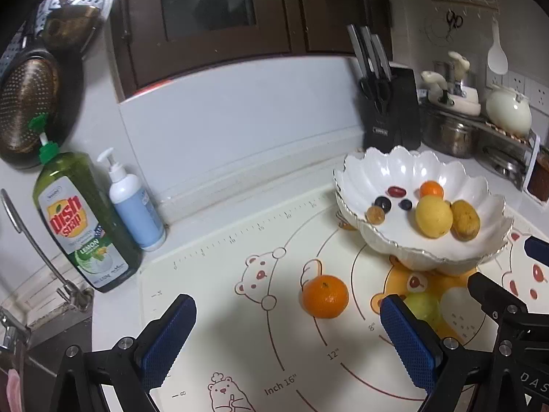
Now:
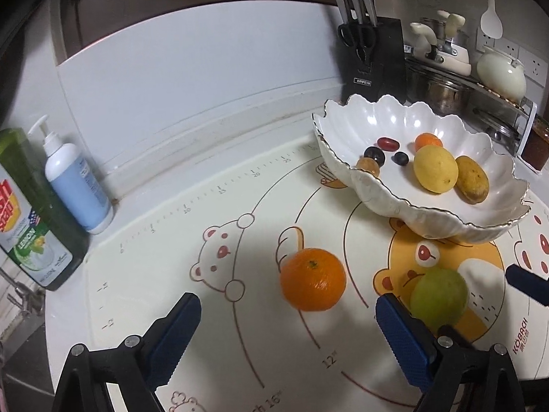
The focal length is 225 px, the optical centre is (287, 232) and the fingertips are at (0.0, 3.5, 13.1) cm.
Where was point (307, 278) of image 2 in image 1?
[320, 294]
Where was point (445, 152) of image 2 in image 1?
[440, 200]
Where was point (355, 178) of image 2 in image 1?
[359, 226]
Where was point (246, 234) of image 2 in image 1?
[279, 263]
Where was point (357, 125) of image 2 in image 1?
[371, 175]
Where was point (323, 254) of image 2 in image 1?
[333, 279]
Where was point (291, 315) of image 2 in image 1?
[308, 321]
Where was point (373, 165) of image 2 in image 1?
[380, 213]
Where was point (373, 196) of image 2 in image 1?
[371, 239]
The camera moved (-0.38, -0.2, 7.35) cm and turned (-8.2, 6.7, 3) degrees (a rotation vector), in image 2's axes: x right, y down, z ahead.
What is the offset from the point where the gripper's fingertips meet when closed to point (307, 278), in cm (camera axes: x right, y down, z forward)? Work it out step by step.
In image 1: (320, 294)
Lens distortion: too large to triangulate
Depth ≈ 14.4 cm
Right of the camera = (x - centre x) * depth / focal length = (307 - 287) * 14.4 / 225 = 1.3 cm
Down from the camera = (y - centre y) * depth / focal length = (278 - 232) * 14.4 / 225 = 2.9 cm
From the fingertips = (right, down, depth) - fingertips = (1.3, 2.9, 14.4) - (0.0, 3.5, 13.1) = (1.3, -0.6, 1.3) cm
Between the fingers? maybe
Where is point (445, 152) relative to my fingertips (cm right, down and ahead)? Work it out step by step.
In image 1: (440, 200)
Lens distortion: too large to triangulate
Depth ≈ 19.4 cm
Right of the camera ≈ 17.5 cm
Down from the camera ≈ -8.9 cm
From the fingertips = (right, down, depth) - fingertips = (17.5, -8.9, 19.4) - (0.0, 3.5, 13.1) = (17.5, -12.4, 6.3) cm
Between the fingers? no
